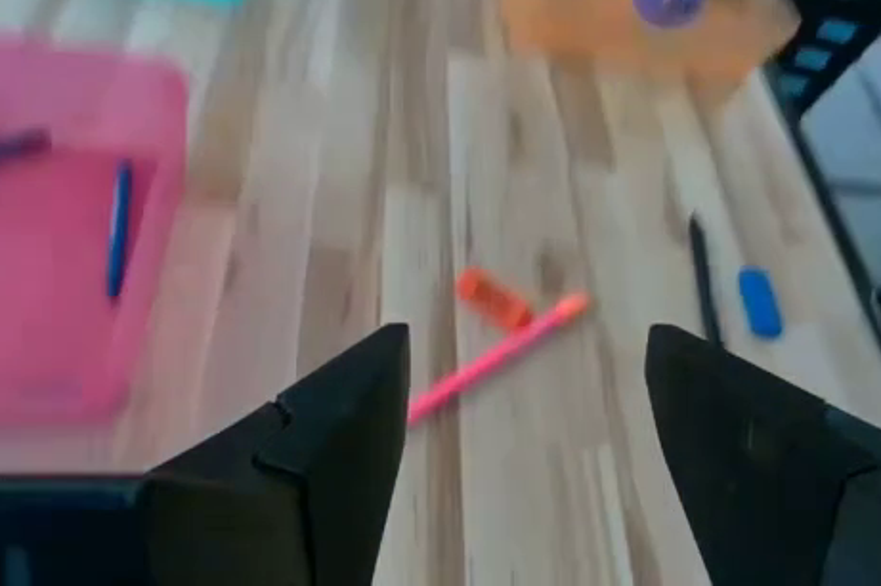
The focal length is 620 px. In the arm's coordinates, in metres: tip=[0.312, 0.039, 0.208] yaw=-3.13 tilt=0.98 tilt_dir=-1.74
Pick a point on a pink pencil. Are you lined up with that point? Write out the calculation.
Pink pencil: at (465, 378)
Going straight down, the gripper lands at: (386, 558)
Gap right in the picture ~ 0.035 m
Gap up in the picture ~ 0.093 m
Picture right, in the arm's axes = (cos(yaw), sin(yaw)) = (cos(-3.13), sin(-3.13)) = (-1.000, -0.012)
Picture up, in the arm's axes = (-sin(yaw), cos(yaw)) = (0.012, -1.000)
Move = gap right * picture right + gap up * picture up = 0.035 * (-1.000, -0.012) + 0.093 * (0.012, -1.000) = (-0.034, -0.093) m
Target = tip + move = (0.312, 0.039) + (-0.034, -0.093) = (0.278, -0.054) m
Length of the move = sqrt((-0.034)**2 + (-0.093)**2) = 0.099 m
Lined up (within 0.02 m)? 0.099 >= 0.02, so no
